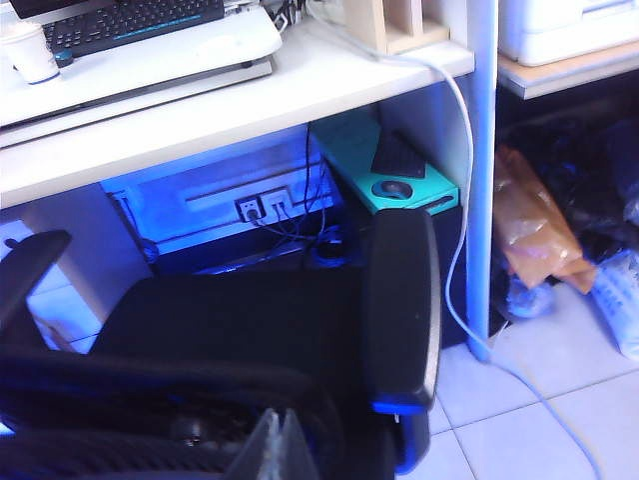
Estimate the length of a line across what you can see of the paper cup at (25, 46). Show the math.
True size ~ 10.1 cm
Edge pixels: (16, 23), (39, 82)
Size in the image = sqrt((39 - 16)**2 + (82 - 23)**2) = 63 px
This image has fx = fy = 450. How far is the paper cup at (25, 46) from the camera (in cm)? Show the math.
Depth = focal length * true size / size in the image = 450 * 10.1 / 63 = 72.1 cm
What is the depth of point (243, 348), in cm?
66.2
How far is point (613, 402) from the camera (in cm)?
101.0
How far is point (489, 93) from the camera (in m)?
0.67
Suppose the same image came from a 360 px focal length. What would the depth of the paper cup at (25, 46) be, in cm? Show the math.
Depth = focal length * true size / size in the image = 360 * 10.1 / 63 = 57.7 cm
